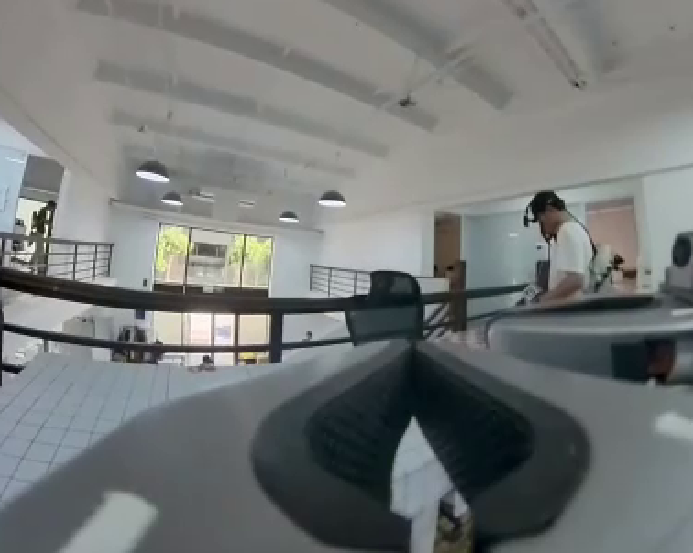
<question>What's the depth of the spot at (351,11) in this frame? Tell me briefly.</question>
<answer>Its depth is about 175 cm.</answer>
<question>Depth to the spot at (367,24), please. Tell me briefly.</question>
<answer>I'd estimate 185 cm.</answer>
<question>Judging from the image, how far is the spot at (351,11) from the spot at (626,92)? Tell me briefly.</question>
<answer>Roughly 319 cm.</answer>
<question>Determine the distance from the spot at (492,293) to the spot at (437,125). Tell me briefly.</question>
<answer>approx 292 cm</answer>
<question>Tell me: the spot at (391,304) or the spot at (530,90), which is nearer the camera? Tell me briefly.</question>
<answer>The spot at (391,304).</answer>
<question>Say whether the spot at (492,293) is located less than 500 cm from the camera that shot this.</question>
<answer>yes</answer>
